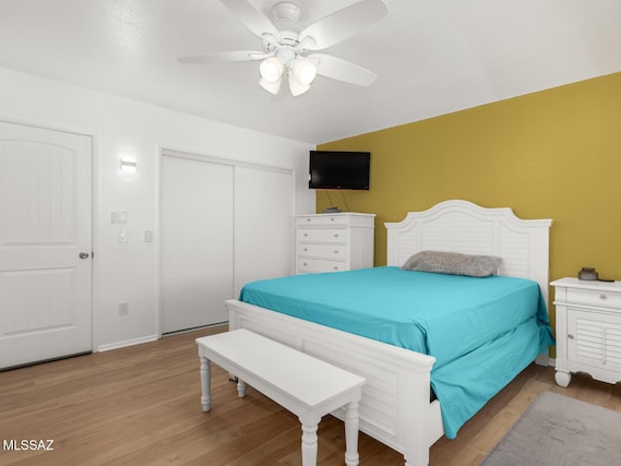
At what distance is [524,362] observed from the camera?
246cm

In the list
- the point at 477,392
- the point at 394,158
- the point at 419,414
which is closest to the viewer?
the point at 419,414

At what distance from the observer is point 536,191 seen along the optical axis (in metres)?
3.12

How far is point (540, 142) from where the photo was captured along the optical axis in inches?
122

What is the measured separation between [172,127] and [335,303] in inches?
111

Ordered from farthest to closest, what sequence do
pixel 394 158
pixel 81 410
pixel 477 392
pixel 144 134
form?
pixel 394 158 > pixel 144 134 > pixel 81 410 > pixel 477 392

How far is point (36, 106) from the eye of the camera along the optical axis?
289 centimetres

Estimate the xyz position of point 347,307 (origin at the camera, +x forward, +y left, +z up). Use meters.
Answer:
(1.91, -0.21, -0.41)

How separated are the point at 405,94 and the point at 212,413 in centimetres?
303

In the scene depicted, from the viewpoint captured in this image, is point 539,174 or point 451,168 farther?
point 451,168

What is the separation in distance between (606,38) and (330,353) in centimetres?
269

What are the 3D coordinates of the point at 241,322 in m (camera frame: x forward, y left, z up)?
(2.63, 0.53, -0.68)

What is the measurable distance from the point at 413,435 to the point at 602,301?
6.08ft

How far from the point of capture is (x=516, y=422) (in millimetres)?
2020

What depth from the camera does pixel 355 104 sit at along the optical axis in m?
3.50

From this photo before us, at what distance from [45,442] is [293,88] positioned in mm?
2419

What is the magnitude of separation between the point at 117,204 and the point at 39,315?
115 cm

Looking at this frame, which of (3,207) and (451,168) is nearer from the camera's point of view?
(3,207)

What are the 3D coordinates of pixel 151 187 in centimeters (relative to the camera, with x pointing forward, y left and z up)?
(354, 165, 47)

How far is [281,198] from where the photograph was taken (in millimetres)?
4830

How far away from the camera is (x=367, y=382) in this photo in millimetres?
1718

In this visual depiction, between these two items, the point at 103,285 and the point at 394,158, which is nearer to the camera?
the point at 103,285

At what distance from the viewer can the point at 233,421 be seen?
6.63 feet
